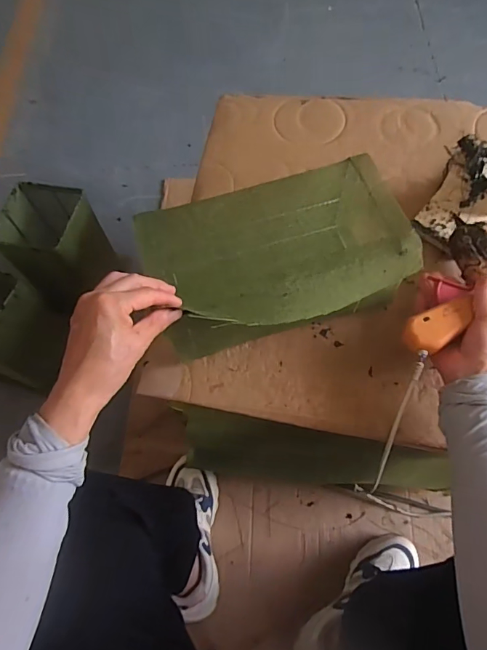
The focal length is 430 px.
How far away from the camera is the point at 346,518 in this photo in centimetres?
78.4

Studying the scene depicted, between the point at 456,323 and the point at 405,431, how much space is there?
0.137 m

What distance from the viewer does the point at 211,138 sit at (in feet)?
2.411

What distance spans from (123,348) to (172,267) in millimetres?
131

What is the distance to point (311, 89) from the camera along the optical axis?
1237 millimetres

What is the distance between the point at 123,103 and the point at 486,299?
1.114 meters

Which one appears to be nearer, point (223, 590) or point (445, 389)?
point (445, 389)

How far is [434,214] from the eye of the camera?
613 mm

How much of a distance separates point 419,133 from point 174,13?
1.031 m

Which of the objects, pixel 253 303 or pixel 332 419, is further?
pixel 332 419

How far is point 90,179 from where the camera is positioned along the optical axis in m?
1.159

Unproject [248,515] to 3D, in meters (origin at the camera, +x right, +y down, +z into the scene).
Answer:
(0.009, 0.348, 0.792)

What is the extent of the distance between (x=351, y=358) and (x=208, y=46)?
112.4 cm

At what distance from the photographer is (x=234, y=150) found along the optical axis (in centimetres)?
71.0

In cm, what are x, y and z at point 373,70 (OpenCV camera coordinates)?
(37.7, -73.5, 125.4)

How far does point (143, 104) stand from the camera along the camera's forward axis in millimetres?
1204

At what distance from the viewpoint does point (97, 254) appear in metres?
0.891

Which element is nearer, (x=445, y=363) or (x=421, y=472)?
(x=445, y=363)

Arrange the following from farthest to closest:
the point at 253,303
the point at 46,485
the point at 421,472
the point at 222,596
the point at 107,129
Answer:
the point at 107,129, the point at 222,596, the point at 421,472, the point at 253,303, the point at 46,485

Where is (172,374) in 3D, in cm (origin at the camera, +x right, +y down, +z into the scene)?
(-9.1, 6.3, 55.8)

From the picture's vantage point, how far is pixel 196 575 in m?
0.672

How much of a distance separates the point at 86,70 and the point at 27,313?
32.43 inches

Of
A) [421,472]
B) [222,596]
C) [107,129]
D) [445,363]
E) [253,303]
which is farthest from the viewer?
[107,129]
